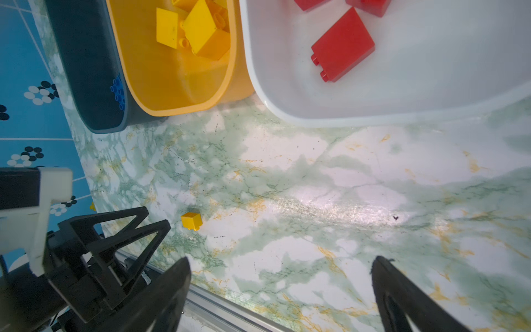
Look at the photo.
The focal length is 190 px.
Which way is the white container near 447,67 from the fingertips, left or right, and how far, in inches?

That's 4.7 in right.

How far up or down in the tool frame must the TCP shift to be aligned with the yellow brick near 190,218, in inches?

Shift 4.9 in down.

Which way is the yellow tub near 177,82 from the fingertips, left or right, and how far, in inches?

That's 5.3 in left.

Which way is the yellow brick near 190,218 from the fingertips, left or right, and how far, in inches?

That's 5.6 in left.

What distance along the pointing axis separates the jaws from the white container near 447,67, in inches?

3.2 in or so.

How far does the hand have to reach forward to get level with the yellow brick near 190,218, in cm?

The yellow brick near 190,218 is 17.0 cm ahead.

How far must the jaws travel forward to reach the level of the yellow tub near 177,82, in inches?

Around 8.2 in to go.

